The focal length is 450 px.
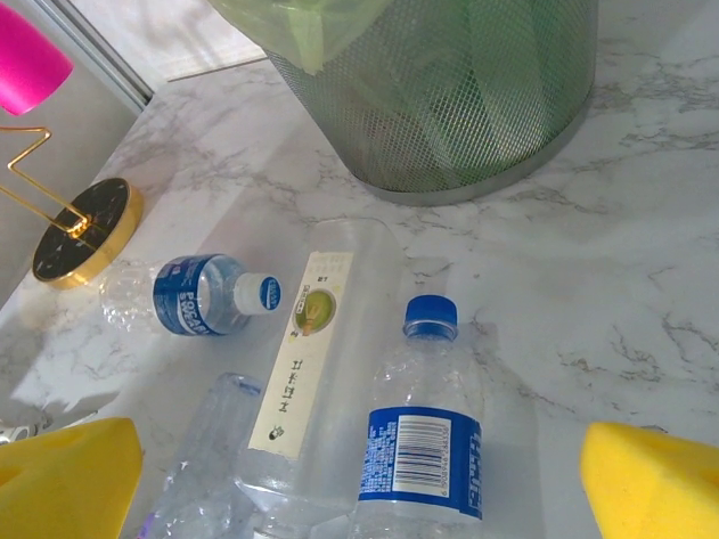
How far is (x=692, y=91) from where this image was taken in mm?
302

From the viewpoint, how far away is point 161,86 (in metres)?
0.736

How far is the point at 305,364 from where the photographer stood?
9.72 inches

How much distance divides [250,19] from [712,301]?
0.895ft

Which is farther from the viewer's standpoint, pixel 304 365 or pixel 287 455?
pixel 304 365

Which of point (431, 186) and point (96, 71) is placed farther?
point (96, 71)

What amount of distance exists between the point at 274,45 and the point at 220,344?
237mm

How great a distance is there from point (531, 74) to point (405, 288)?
0.508ft

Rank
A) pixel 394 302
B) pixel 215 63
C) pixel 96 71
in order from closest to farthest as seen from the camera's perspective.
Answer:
pixel 394 302
pixel 215 63
pixel 96 71

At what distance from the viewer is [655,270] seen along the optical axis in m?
0.251

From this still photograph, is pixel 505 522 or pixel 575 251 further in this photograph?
pixel 575 251

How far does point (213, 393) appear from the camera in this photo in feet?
0.998

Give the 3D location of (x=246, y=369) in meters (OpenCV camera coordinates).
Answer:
(-0.086, 0.076, 0.339)

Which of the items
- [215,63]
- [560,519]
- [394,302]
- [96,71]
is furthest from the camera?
[96,71]

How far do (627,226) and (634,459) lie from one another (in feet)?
0.765

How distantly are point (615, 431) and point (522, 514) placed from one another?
16.3cm

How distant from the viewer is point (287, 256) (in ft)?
1.263

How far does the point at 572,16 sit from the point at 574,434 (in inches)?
9.06

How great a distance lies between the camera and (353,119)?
0.290 metres

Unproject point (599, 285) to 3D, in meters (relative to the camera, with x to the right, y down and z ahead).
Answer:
(0.140, 0.009, 0.260)

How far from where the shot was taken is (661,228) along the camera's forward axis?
0.262 metres

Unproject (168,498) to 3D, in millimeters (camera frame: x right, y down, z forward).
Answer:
(-117, 139, 269)

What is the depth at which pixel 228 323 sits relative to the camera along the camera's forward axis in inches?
13.12
